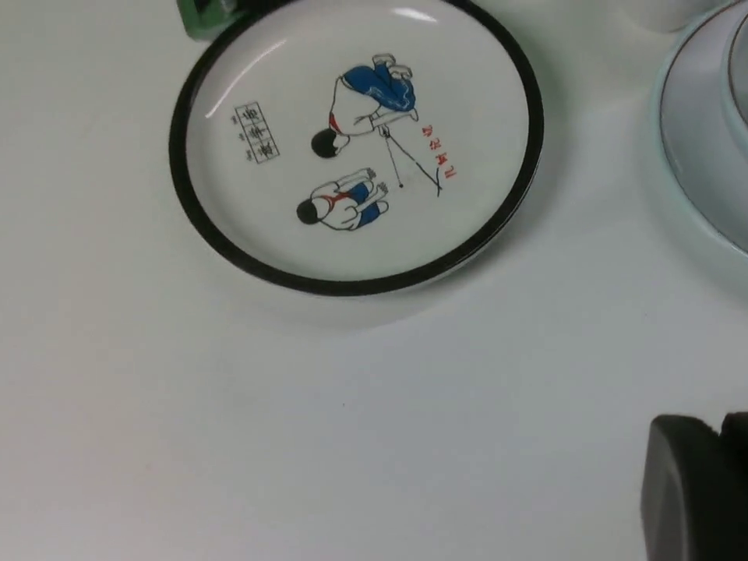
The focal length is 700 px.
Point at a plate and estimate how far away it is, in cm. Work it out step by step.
Pixel: (358, 129)
Edges: (169, 148), (541, 148)
Size in pixels = 541 − 169 = 372 px
Physical size ≈ 18.5 cm
Depth = focal length × physical size ÷ size in pixels = 700 × 18.5 ÷ 372 = 34.8 cm
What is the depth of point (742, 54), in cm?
34.1
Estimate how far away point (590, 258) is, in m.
0.348
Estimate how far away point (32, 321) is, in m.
0.348
